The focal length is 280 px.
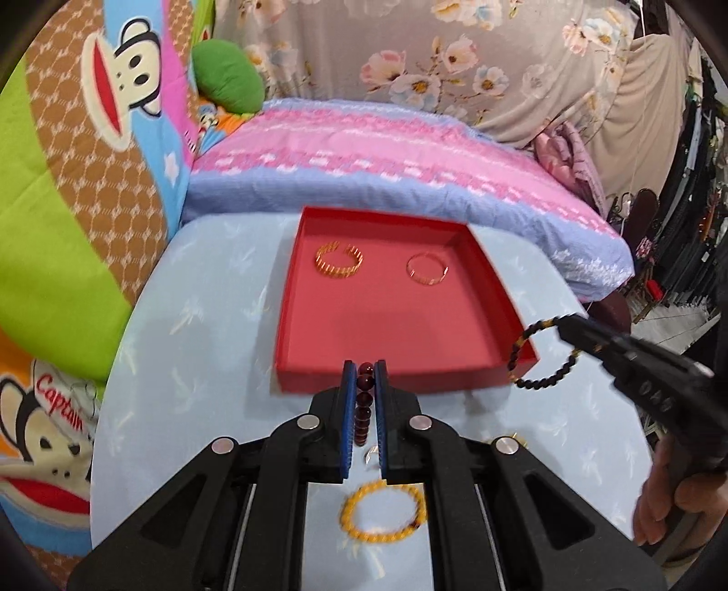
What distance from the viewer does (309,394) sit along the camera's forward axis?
0.759 ft

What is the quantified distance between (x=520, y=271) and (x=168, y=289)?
52.2 centimetres

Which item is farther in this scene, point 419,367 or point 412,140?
point 412,140

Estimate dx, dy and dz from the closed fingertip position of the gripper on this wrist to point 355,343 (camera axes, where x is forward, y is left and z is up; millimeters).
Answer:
(149, 9, -13)

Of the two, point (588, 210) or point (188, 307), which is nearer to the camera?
point (188, 307)

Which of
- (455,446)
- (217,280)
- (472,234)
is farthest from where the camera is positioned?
(472,234)

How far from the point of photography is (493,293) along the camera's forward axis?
0.320m

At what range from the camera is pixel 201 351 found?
243mm

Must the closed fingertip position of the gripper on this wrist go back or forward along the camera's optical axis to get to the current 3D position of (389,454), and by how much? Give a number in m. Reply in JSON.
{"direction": "back", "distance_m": 0.066}

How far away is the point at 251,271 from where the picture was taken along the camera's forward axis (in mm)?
330

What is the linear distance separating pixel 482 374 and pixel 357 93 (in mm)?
1188

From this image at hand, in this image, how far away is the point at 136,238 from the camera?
0.863 ft

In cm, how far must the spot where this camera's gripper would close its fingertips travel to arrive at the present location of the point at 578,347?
13.9

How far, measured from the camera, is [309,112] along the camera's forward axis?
2.717ft

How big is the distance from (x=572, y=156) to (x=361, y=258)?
43.46 inches

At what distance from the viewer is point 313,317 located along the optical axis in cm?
29.4

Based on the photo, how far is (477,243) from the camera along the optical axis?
362mm

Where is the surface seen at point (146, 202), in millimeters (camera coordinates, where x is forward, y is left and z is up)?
(276, 291, 124)

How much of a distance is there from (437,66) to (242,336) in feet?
4.012

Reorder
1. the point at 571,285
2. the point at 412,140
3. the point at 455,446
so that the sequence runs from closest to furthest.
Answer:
the point at 455,446 → the point at 571,285 → the point at 412,140

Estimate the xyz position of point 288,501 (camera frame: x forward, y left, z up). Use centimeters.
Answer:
(4.4, 1.5, -4.2)

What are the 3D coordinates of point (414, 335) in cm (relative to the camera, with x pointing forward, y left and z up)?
(29.8, -5.4, -4.3)

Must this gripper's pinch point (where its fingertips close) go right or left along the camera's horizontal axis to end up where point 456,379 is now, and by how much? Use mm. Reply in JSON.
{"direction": "right", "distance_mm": 82}

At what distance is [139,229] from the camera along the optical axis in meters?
0.266

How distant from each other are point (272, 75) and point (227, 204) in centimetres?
82.5

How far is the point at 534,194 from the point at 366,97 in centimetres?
80.3
